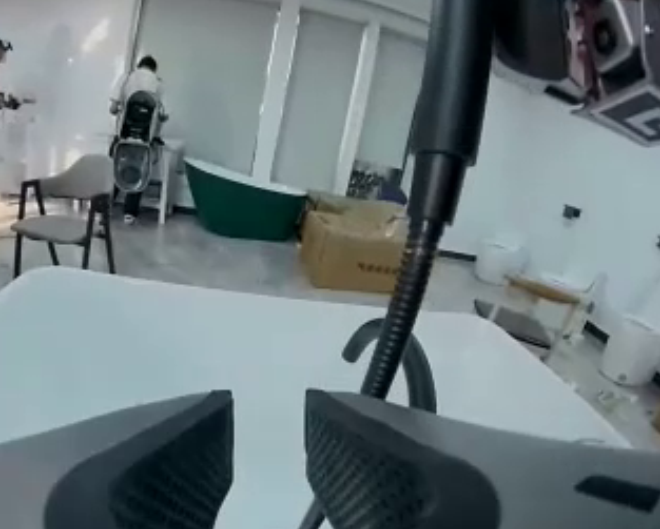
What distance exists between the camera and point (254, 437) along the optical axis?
62.2 cm

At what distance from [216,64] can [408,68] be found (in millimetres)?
2302

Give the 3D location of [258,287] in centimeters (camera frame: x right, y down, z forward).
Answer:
(-51.4, 17.5, 228.4)

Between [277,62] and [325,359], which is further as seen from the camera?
[277,62]

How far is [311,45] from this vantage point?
10.404ft

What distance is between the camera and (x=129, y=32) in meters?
2.46

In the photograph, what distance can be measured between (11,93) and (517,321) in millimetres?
4946

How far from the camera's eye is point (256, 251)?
2.90m

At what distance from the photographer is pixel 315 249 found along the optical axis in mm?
2565

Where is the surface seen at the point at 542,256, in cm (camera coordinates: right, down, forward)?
(263.0, -6.2, 373.0)

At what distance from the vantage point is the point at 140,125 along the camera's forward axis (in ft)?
7.24

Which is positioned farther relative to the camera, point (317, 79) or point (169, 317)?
point (317, 79)

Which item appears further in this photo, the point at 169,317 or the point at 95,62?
the point at 95,62

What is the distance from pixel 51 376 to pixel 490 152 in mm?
4786

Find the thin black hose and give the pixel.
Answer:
(397,308)

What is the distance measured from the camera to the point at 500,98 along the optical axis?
3.81 metres

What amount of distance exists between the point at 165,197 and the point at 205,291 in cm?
241.8

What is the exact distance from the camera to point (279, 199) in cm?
303.2
